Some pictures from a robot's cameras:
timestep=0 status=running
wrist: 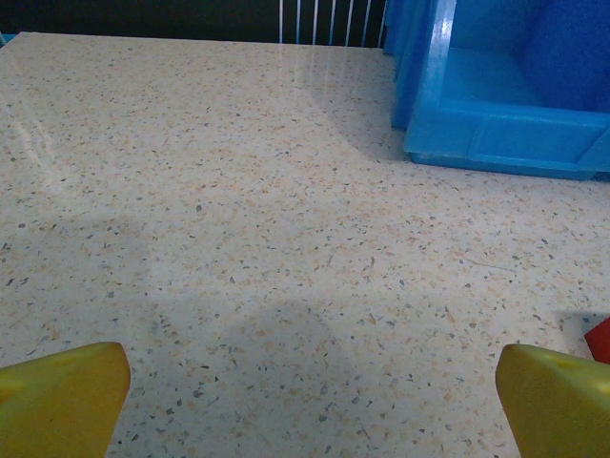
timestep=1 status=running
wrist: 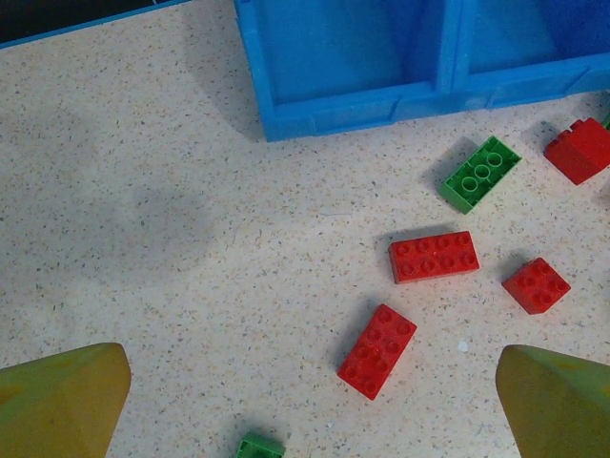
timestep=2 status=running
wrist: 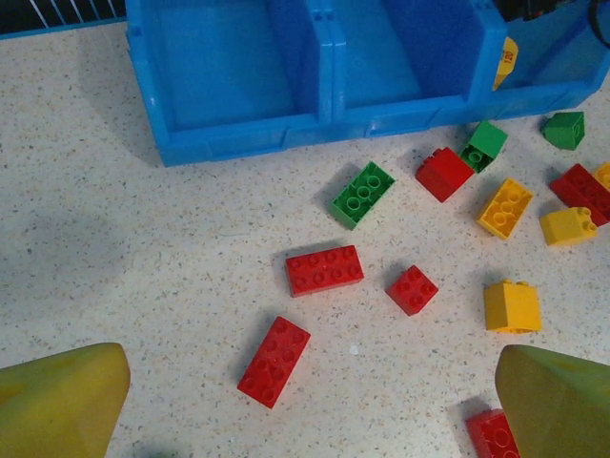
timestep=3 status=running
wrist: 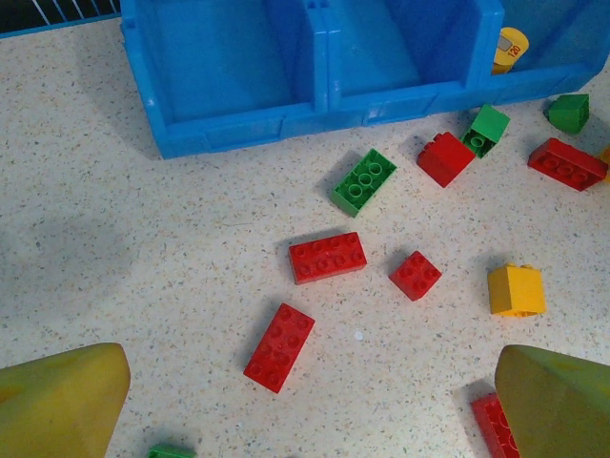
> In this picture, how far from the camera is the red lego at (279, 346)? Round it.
12 inches
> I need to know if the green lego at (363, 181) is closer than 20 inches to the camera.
yes
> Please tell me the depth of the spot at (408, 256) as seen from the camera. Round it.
14 inches
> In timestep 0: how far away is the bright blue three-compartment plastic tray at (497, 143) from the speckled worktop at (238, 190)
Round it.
6 inches
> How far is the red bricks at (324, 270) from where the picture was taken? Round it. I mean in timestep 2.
13 inches
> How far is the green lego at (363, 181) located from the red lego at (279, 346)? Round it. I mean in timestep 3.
7 inches
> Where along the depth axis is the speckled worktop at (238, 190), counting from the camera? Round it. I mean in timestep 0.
9 inches
